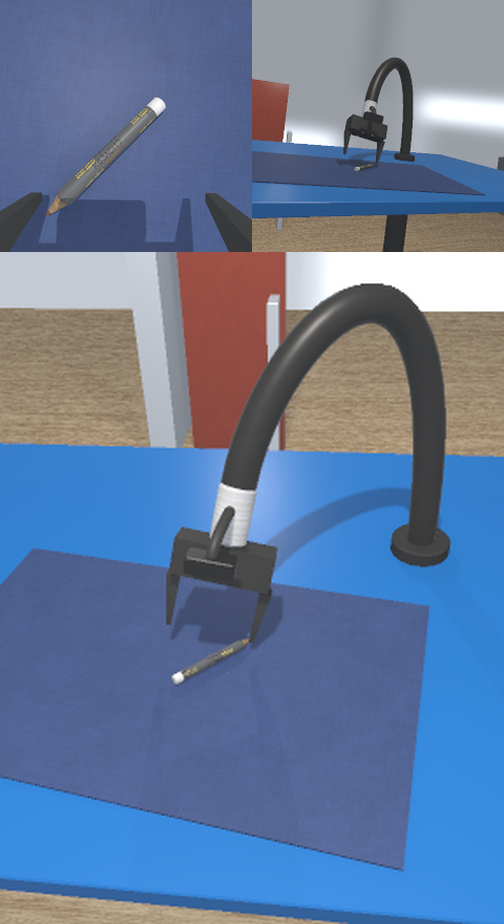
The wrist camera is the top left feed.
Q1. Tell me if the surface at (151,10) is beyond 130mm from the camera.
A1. yep

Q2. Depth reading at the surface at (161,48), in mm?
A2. 162mm

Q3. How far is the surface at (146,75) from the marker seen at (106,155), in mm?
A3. 79mm

